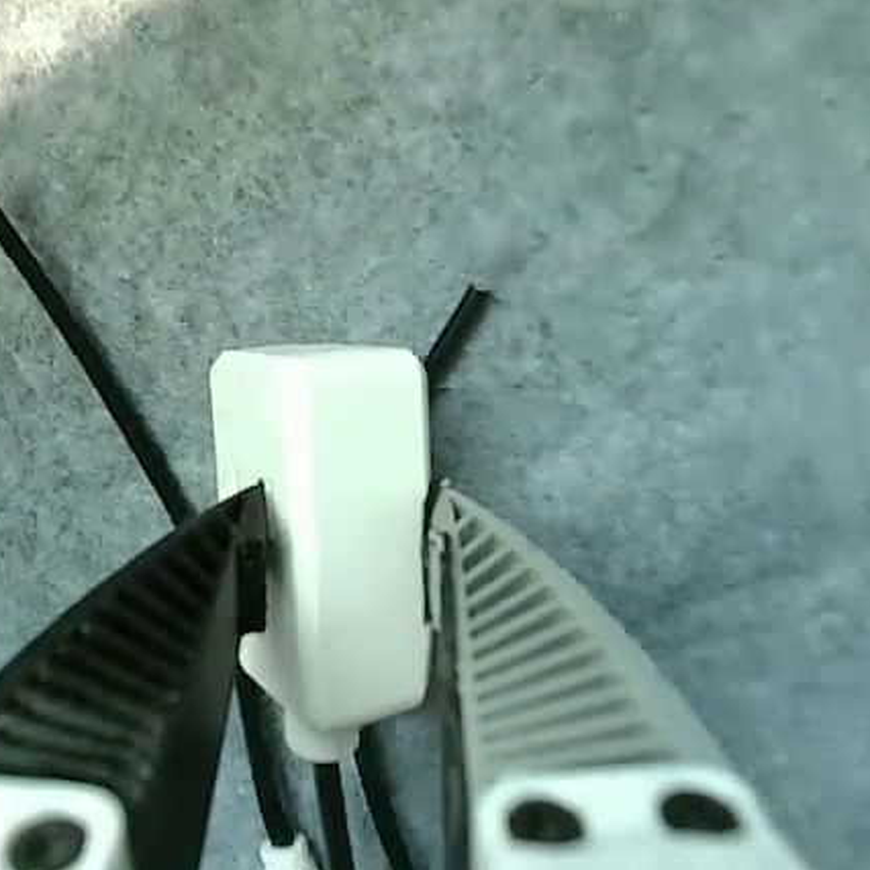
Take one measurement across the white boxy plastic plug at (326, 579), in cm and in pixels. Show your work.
Actual size ≈ 5.2 cm
Edges: (316, 346), (334, 731)
Size in pixels = sqrt((334 - 316)^2 + (731 - 346)^2) = 385 px
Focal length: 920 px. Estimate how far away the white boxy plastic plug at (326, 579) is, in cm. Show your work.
Depth = focal length * actual size / size in pixels = 920 * 5.2 / 385 = 12.4 cm
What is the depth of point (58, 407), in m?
0.164
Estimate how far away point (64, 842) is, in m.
0.073
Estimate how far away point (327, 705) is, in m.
0.125
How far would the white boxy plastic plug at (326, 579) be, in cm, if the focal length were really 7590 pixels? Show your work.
Depth = focal length * actual size / size in pixels = 7590 * 5.2 / 385 = 102.5 cm
